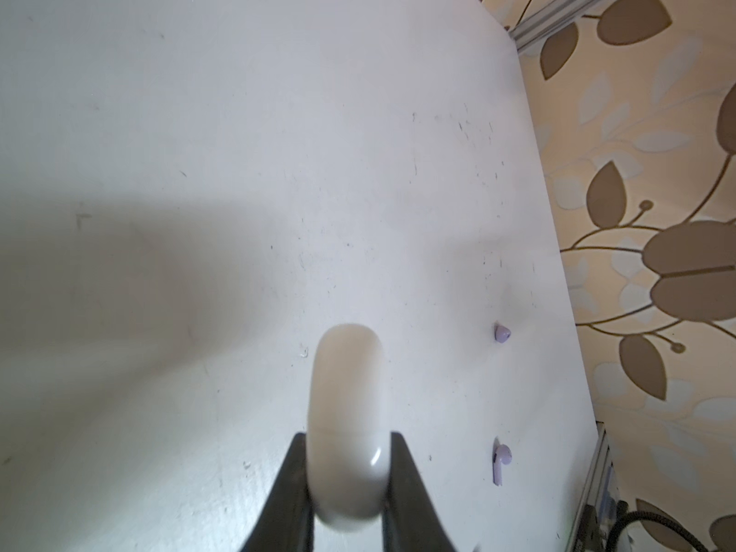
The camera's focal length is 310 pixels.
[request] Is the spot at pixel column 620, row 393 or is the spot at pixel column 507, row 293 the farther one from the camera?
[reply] the spot at pixel column 620, row 393
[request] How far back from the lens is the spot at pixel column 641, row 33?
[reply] 0.541 m
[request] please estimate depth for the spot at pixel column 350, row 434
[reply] 0.066 m
